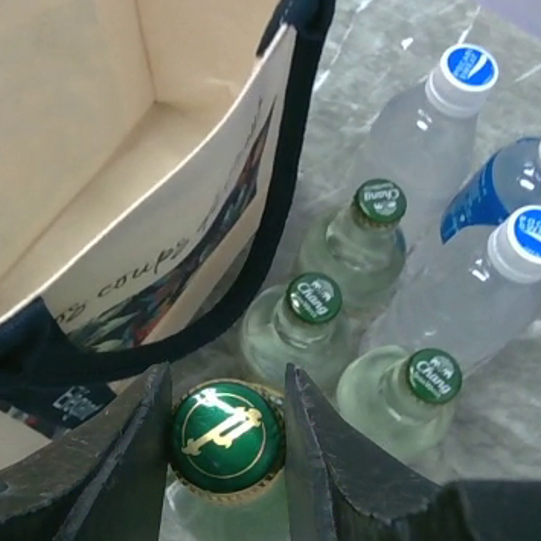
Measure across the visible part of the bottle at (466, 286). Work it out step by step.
True span ≈ 5.8 cm
Edge pixels: (437, 257), (516, 335)
Span in pixels = √((516 − 437)² + (335 − 257)²) = 111 px
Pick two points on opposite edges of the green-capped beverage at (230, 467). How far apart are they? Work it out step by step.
True span ≈ 2.5 cm
Edge pixels: (173, 470), (282, 465)
Span in pixels = √((282 − 173)² + (470 − 465)²) = 109 px
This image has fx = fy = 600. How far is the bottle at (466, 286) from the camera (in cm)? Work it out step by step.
Distance from the camera = focal length × true span / span in pixels = 600 × 5.8 / 111 = 31.4 cm
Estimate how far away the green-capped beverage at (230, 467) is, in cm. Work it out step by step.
Distance from the camera = focal length × true span / span in pixels = 600 × 2.5 / 109 = 13.8 cm
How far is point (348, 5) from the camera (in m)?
0.578
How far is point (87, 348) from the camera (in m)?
0.316
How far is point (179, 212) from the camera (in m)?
0.239
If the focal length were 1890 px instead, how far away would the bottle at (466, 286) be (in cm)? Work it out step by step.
Distance from the camera = focal length × true span / span in pixels = 1890 × 5.8 / 111 = 98.8 cm
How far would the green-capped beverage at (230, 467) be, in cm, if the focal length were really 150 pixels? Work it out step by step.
Distance from the camera = focal length × true span / span in pixels = 150 × 2.5 / 109 = 3.4 cm
